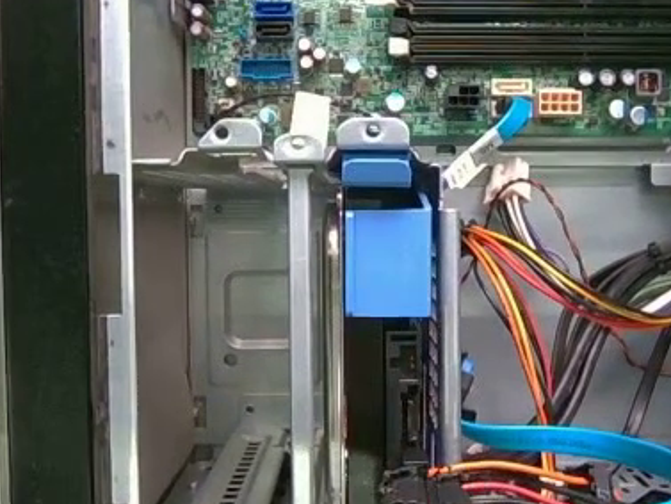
Q: I need to know: is point (312, 365) nearer the camera than point (433, 125) is? Return a boolean.
A: true
Q: Under 0.5 m from the camera, point (388, 102)? Return a boolean.
A: true
Q: For the log: distance between point (388, 102) and point (572, 214) (metres)?
A: 0.100 m
Q: If I'm looking through this camera, how far away is point (152, 43) (metres)?
A: 0.271 m
Q: Can you tell how far point (572, 214) is from the camera (metres)?
A: 0.322 m
Q: Give me the range from the camera to point (641, 403). (Unit: metres)
A: 0.309 m
Q: what depth is point (367, 61) at
(Unit: metres)
A: 0.310 m
